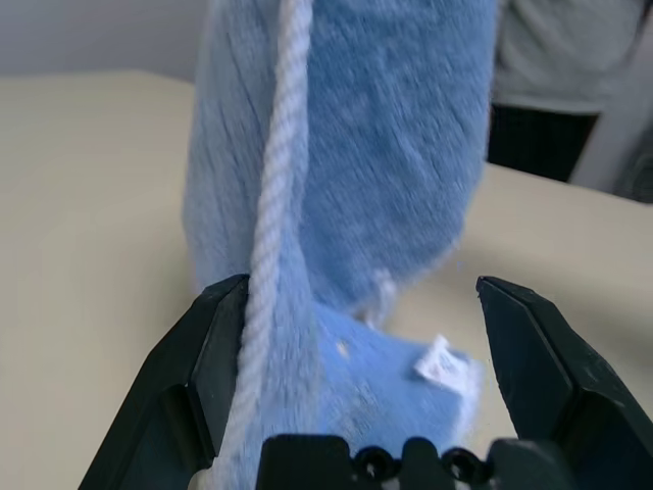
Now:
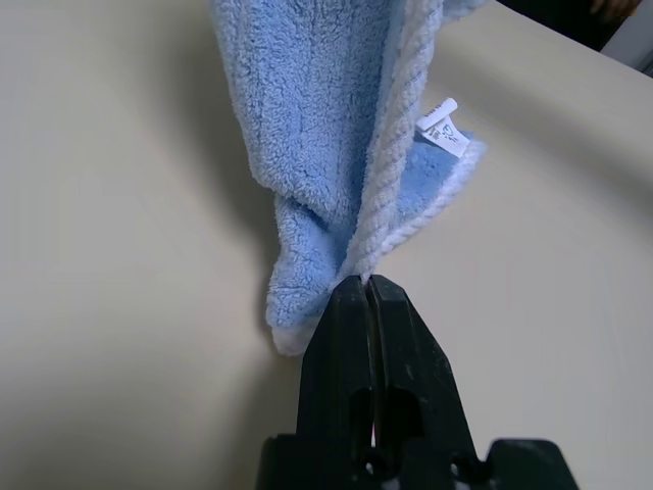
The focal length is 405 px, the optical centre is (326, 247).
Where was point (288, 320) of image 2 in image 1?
out of view
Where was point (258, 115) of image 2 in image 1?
hidden
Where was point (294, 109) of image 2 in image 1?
hidden
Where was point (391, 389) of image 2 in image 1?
on the gripper
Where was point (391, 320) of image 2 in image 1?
on the gripper
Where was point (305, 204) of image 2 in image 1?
out of view
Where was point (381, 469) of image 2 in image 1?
on the gripper
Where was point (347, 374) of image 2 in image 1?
on the gripper
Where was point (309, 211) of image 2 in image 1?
out of view
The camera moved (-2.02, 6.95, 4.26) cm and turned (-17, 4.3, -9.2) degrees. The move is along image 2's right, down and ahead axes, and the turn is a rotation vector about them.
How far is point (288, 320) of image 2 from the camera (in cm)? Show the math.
Same point in image 1: out of view, so can't triangulate
Depth ~ 13.0 cm
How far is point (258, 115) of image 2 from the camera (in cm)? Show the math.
Same point in image 1: hidden, so can't triangulate
Depth ~ 13.0 cm
